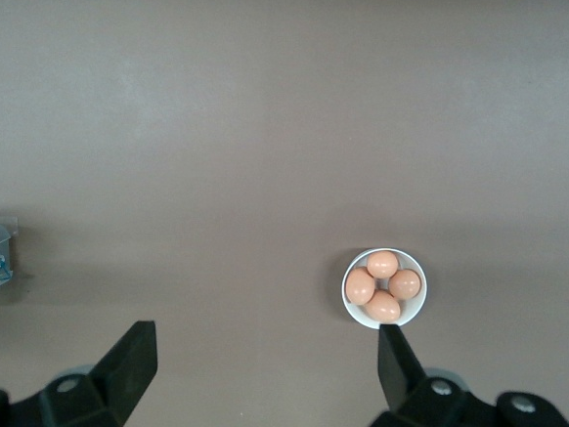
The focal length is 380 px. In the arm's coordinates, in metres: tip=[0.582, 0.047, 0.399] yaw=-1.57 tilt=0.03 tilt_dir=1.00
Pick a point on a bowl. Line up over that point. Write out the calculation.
Bowl: pixel (409, 307)
Where the gripper would land: (292, 207)
Gap right in the image ≈ 0.166 m
Gap up in the image ≈ -0.142 m
Image right, in the arm's axes = (cos(yaw), sin(yaw)) = (cos(-1.57), sin(-1.57)) = (0.001, -1.000)
Image up, in the arm's axes = (-sin(yaw), cos(yaw)) = (1.000, 0.001)
Move = gap right · image right + gap up · image up = 0.166 · (0.001, -1.000) + (-0.142) · (1.000, 0.001) = (-0.142, -0.166) m
New position = tip + move = (0.582, 0.047) + (-0.142, -0.166) = (0.440, -0.119) m
Distance to move = √((-0.142)² + (-0.166)²) = 0.218 m
Lined up to begin with (within 0.02 m)? 0.218 ≥ 0.02, so no
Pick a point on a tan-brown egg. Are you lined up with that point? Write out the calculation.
Tan-brown egg: pixel (405, 284)
Where the gripper would land: (292, 207)
Gap right in the image ≈ 0.156 m
Gap up in the image ≈ -0.104 m
Image right, in the arm's axes = (cos(yaw), sin(yaw)) = (cos(-1.57), sin(-1.57)) = (0.001, -1.000)
Image up, in the arm's axes = (-sin(yaw), cos(yaw)) = (1.000, 0.001)
Move = gap right · image right + gap up · image up = 0.156 · (0.001, -1.000) + (-0.104) · (1.000, 0.001) = (-0.104, -0.156) m
New position = tip + move = (0.582, 0.047) + (-0.104, -0.156) = (0.478, -0.109) m
Distance to move = √((-0.104)² + (-0.156)²) = 0.187 m
Lined up (within 0.02 m)? 0.187 ≥ 0.02, so no
